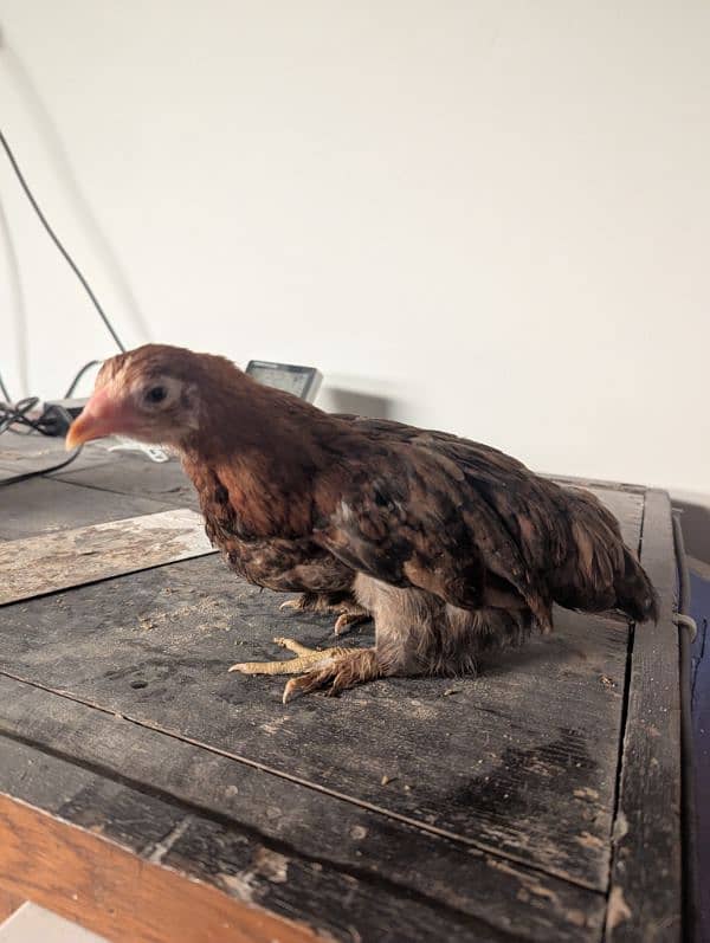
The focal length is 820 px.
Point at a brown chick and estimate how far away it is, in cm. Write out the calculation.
Location: (370, 520)
Edges: (91, 396), (645, 619)
Size in pixels = √((645 − 91)² + (619 − 396)²) = 597 px
Actual size ≈ 22.6 cm
Distance from the camera = focal length × actual size / size in pixels = 820 × 22.6 / 597 = 31.0 cm
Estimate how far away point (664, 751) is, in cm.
27.4
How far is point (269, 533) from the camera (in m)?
0.309
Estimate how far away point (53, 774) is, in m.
0.259
